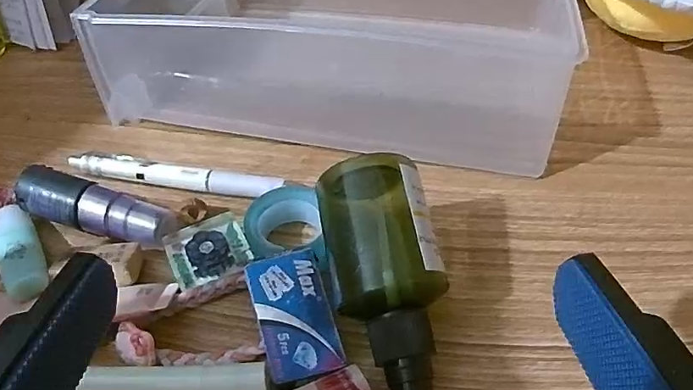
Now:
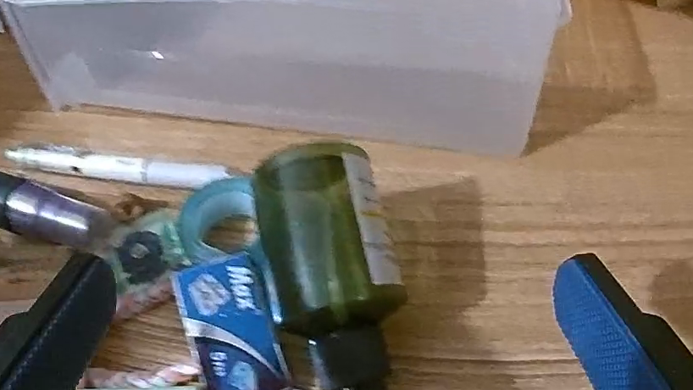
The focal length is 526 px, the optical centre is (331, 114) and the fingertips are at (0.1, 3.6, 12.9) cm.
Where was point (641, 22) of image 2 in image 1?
[648, 65]
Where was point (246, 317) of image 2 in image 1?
[308, 303]
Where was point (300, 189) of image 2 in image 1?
[356, 196]
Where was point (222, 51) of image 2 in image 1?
[274, 77]
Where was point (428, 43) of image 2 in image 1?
[465, 78]
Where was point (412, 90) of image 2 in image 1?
[448, 118]
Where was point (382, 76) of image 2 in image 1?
[423, 105]
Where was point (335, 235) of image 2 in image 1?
[390, 233]
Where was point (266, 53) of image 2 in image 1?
[321, 81]
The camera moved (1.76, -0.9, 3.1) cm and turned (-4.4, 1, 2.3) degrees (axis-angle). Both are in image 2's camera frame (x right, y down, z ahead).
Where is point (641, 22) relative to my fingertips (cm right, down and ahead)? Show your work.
Same point in image 1: (648, 65)
Lens distortion: too large to triangulate
Depth ~ 27.8 cm
Right of the camera ~ 19.0 cm
Down from the camera ~ -5.6 cm
From the fingertips = (right, down, depth) - fingertips = (19.0, -5.6, 27.8) - (0.1, 3.6, 12.9) = (18.9, -9.2, 14.9) cm
Between the fingers? no
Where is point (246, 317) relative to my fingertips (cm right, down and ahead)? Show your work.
Same point in image 1: (308, 303)
Lens distortion: too large to triangulate
Depth ~ 15.7 cm
Right of the camera ~ -2.7 cm
Down from the camera ~ 6.5 cm
From the fingertips = (right, down, depth) - fingertips = (-2.7, 6.5, 15.7) - (0.1, 3.6, 12.9) = (-2.8, 2.9, 2.8) cm
Between the fingers? no
